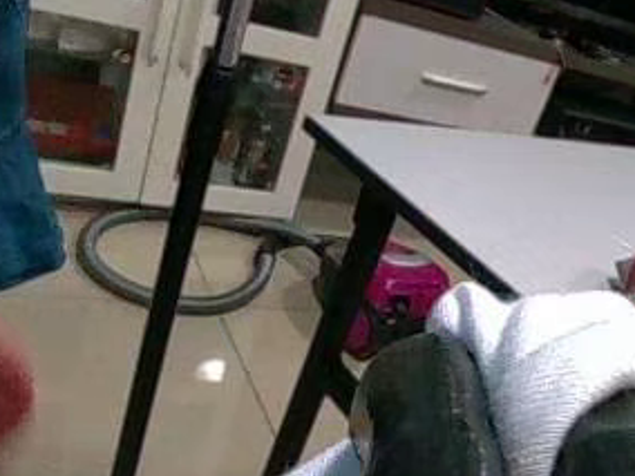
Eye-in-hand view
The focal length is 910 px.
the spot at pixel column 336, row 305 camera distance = 0.810 metres.
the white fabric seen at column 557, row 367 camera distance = 0.077 metres.
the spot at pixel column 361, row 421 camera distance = 0.085 metres.
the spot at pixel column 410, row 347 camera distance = 0.086 metres.
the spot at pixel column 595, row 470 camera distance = 0.067 metres.
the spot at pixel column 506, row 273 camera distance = 0.594 metres.
